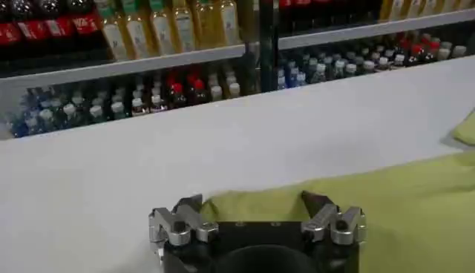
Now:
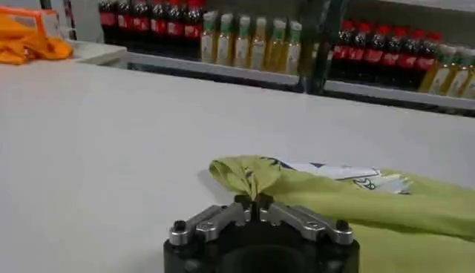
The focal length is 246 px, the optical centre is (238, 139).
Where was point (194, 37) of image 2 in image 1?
[92, 32]
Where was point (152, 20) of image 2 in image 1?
[20, 24]
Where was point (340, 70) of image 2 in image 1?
[290, 21]
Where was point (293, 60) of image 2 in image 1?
[232, 26]
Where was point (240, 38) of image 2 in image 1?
[156, 15]
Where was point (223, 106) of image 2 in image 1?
[153, 183]
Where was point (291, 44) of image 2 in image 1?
[223, 5]
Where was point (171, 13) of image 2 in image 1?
[44, 6]
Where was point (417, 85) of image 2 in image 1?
[377, 14]
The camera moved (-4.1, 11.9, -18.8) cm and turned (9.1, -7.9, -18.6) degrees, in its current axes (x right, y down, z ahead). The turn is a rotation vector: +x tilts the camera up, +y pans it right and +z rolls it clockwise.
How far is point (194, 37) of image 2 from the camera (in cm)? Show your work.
Same point in image 1: (92, 32)
Lens distortion: small
Corrected for the turn = (92, 32) rotated by (-9.1, 7.9, 18.6) degrees = (172, 50)
Parallax in x = 172 - 194 = -22 px
Pixels from centre = 172 - 238 = -66 px
Depth = (focal length · move right - pixels from centre · move ahead) / parallax = (246 · (-4.1) - (-66) · (-18.8)) / (-22) = (-1008.6 - 1240.8) / (-22) = -2249.4 / (-22) = 102.2 cm
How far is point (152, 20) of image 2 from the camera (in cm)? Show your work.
Same point in image 1: (20, 24)
Lens distortion: small
Corrected for the turn = (20, 24) rotated by (-9.1, 7.9, 18.6) degrees = (119, 28)
Parallax in x = 119 - 152 = -33 px
Pixels from centre = 119 - 238 = -119 px
Depth = (focal length · move right - pixels from centre · move ahead) / parallax = (246 · (-4.1) - (-119) · (-18.8)) / (-33) = (-1008.6 - 2237.2) / (-33) = -3245.8 / (-33) = 98.4 cm
